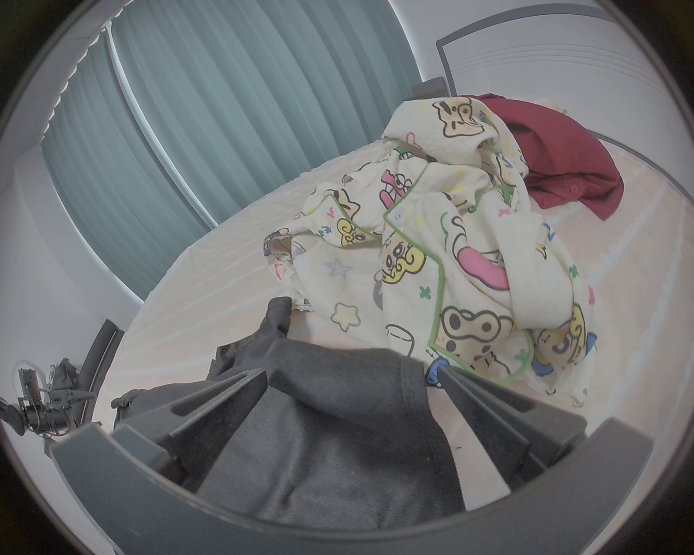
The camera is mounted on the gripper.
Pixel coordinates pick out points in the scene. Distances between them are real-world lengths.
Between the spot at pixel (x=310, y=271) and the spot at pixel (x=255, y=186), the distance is 51.8 in.
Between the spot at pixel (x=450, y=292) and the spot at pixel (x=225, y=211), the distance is 61.1 in.
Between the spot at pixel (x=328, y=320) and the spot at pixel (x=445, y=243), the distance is 3.7 in.
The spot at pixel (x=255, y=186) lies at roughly 45.0 in from the camera.
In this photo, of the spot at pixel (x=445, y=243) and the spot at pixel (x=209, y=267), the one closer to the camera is the spot at pixel (x=445, y=243).
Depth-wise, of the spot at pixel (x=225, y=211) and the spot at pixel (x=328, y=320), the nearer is the spot at pixel (x=328, y=320).
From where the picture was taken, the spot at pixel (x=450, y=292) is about 3.3 in away.
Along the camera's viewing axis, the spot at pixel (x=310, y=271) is 6.2 in out.
